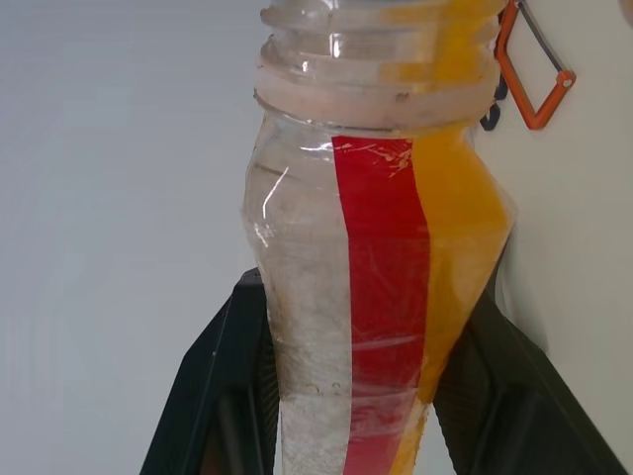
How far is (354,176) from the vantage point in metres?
0.06

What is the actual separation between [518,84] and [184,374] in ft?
1.56

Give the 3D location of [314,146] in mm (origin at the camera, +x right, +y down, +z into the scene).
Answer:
(0, -14, 61)

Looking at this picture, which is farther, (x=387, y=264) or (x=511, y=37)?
(x=511, y=37)

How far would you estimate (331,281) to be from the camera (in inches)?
2.31

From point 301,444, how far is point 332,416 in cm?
1.7

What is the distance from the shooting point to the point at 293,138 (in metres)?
0.06

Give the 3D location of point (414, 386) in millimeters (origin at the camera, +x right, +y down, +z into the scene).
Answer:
(18, 27, 70)

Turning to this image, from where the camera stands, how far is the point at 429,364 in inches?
2.66

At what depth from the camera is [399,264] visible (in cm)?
5.6

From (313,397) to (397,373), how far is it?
17 millimetres

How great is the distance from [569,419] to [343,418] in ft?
0.13

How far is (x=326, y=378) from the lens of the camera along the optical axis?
2.74 inches

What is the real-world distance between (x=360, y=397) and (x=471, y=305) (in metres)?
0.03

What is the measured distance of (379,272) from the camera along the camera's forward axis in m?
0.06

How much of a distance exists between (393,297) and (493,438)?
30 millimetres

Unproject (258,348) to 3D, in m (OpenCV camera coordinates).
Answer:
(-0.009, 0.018, 0.065)

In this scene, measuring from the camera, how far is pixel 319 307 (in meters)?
0.06

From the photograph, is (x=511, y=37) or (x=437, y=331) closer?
(x=437, y=331)

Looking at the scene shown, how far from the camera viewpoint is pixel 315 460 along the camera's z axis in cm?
8.7
